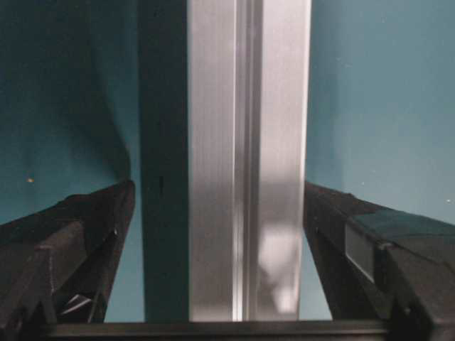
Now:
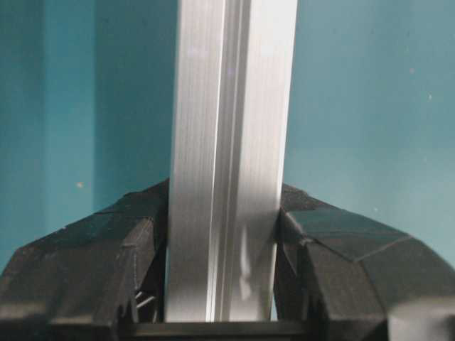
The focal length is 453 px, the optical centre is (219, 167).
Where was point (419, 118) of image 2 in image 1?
out of view
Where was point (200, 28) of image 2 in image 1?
moved
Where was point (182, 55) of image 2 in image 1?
moved
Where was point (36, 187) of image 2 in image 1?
out of view
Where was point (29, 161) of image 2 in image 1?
out of view
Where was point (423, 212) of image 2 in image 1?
out of view
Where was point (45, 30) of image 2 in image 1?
out of view
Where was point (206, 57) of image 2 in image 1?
moved
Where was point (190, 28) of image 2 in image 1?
moved
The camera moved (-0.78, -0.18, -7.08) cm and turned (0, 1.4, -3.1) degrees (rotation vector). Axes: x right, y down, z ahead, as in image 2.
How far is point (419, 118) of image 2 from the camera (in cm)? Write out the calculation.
In image 1: out of view, so can't triangulate
Depth ≈ 23.3 cm
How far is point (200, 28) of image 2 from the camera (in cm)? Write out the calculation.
In image 1: it moved, so can't triangulate
Depth ≈ 11.1 cm
